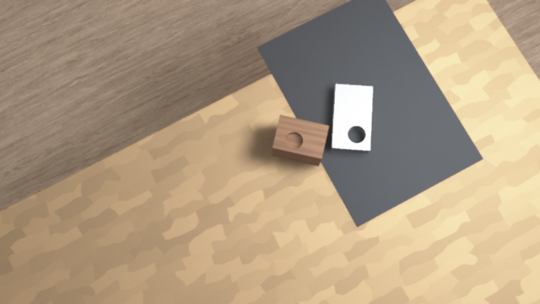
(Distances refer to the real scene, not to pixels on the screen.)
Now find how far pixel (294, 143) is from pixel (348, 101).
approximately 142mm
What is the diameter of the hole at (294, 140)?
approximately 32mm
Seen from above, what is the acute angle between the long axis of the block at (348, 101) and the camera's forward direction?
approximately 7 degrees
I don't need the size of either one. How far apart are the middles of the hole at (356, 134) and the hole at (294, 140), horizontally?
approximately 122mm
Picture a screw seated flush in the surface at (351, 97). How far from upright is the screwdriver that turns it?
approximately 0 degrees
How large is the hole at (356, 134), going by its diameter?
approximately 36mm
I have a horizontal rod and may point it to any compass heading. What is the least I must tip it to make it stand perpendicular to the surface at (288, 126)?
approximately 90 degrees
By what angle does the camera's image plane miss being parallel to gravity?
approximately 78 degrees
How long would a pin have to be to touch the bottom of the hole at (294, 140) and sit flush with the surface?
approximately 12mm
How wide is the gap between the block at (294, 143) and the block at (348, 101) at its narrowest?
approximately 11mm
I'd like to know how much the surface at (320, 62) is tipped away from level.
approximately 0 degrees
